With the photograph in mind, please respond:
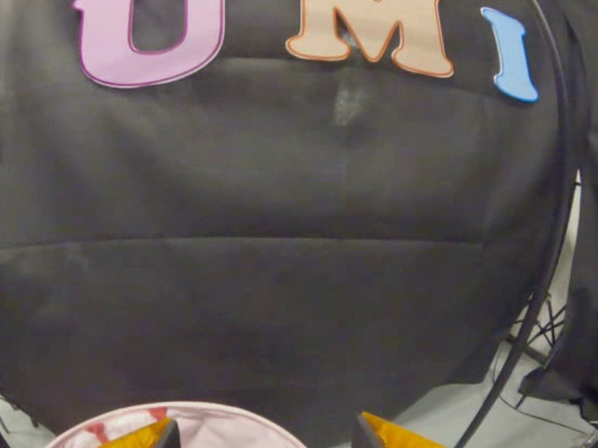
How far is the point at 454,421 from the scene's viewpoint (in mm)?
932

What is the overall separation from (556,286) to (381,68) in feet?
3.753

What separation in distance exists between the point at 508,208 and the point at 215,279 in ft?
2.057

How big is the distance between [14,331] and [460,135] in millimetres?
956

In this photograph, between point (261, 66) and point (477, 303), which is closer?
point (261, 66)

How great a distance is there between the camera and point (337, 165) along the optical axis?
1.819 feet

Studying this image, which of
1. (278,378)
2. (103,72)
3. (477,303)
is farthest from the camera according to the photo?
(477,303)

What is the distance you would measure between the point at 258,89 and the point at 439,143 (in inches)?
13.32

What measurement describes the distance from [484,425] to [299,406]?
796 mm

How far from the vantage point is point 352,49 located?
1.727 ft

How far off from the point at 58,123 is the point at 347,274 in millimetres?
572

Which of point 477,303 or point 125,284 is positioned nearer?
point 125,284

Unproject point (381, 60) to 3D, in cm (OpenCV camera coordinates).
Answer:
(15.1, -33.8, 54.2)

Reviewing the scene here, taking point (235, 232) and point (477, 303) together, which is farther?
point (477, 303)

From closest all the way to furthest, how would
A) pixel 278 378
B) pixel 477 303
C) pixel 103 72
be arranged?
pixel 103 72 → pixel 278 378 → pixel 477 303

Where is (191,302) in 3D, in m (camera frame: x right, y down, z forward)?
(-0.175, 0.143, 0.527)

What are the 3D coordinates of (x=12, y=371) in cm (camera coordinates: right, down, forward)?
(-59.0, 31.4, 45.8)

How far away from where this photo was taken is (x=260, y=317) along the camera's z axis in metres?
0.562

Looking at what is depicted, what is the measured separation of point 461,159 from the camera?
2.013ft

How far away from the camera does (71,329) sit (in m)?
0.475

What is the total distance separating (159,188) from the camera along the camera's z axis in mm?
491

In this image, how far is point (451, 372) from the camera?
0.809 m

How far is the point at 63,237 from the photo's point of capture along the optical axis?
1.502 feet
